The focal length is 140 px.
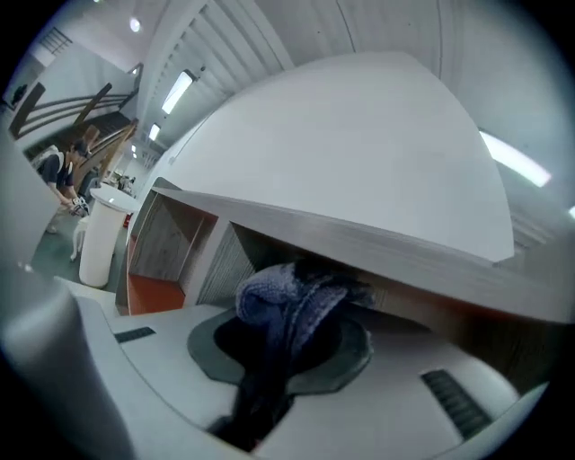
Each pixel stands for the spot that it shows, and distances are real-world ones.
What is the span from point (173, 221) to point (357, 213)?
0.383m

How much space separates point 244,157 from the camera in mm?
370

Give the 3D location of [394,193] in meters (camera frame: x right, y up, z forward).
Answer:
(0.154, 0.047, 0.161)

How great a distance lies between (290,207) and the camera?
0.228m

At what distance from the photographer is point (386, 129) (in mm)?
201

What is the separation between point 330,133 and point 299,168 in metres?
0.117

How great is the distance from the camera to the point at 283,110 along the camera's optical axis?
41.0 cm

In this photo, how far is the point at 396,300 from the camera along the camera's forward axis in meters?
0.117

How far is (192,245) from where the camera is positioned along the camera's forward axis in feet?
1.064

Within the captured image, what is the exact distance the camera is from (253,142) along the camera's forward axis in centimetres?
38.8

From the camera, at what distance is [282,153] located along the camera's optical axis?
0.300 metres

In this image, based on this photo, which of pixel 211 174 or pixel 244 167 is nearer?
pixel 244 167

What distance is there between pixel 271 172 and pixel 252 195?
6.5 cm

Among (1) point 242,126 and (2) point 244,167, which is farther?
(1) point 242,126

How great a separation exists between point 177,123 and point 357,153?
377.9 cm

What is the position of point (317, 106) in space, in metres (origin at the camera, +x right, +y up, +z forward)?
(0.096, 0.369, 0.331)

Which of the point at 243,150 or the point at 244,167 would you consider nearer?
the point at 244,167
